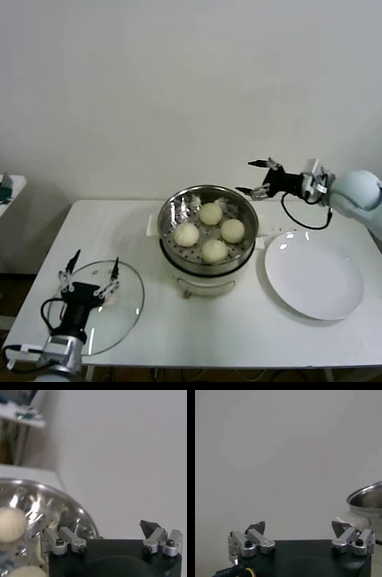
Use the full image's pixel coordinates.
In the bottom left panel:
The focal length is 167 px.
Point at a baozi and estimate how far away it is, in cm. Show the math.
Position in the image: (5, 524)
Edges: (2, 542), (10, 507)
Span in pixels = √((10 − 2)² + (542 − 507)²) = 36 px
True span ≈ 6.8 cm
Distance from the camera = focal length × true span ÷ span in pixels = 167 × 6.8 ÷ 36 = 31.5 cm
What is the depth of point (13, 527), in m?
0.326
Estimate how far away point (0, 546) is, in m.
0.319
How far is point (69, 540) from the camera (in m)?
0.156
